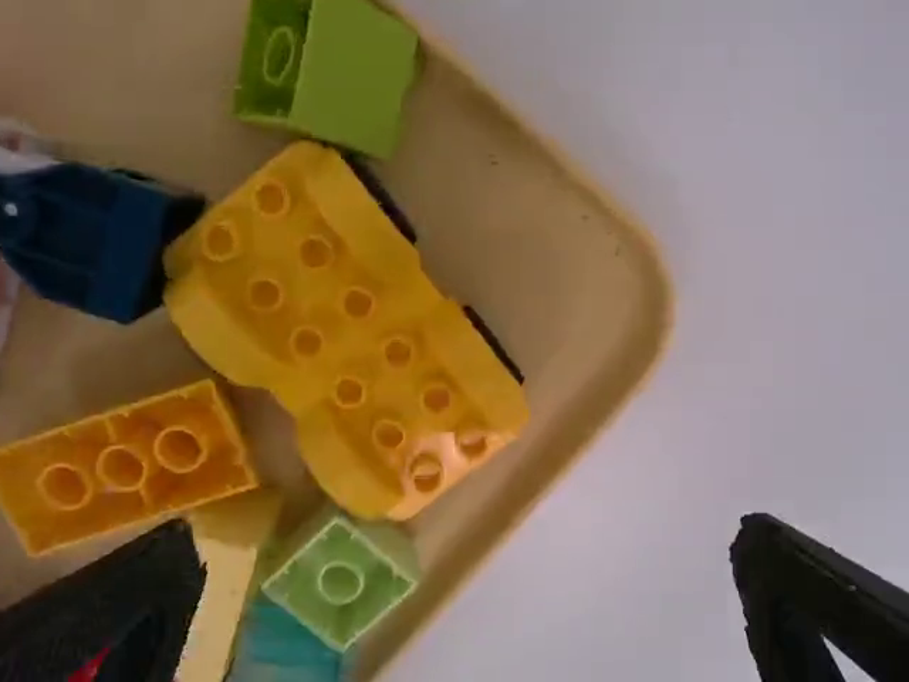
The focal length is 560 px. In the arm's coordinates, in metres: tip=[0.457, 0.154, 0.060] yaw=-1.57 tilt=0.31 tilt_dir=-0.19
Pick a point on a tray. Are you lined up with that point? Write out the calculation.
Tray: at (651, 277)
Spot straight below the gripper: (455, 441)
Gap right in the picture ≈ 0.059 m
Gap up in the picture ≈ 0.044 m
Picture right, in the arm's axes = (cos(yaw), sin(yaw)) = (cos(-1.57), sin(-1.57)) = (0.001, -1.000)
Picture up, in the arm's axes = (-sin(yaw), cos(yaw)) = (1.000, 0.001)
Move = gap right * picture right + gap up * picture up = 0.059 * (0.001, -1.000) + 0.044 * (1.000, 0.001) = (0.044, -0.059) m
New position = tip + move = (0.457, 0.154) + (0.044, -0.059) = (0.501, 0.095) m
Length of the move = sqrt(0.044^2 + (-0.059)^2) = 0.074 m
Lined up (within 0.02 m)? 0.074 >= 0.02, so no
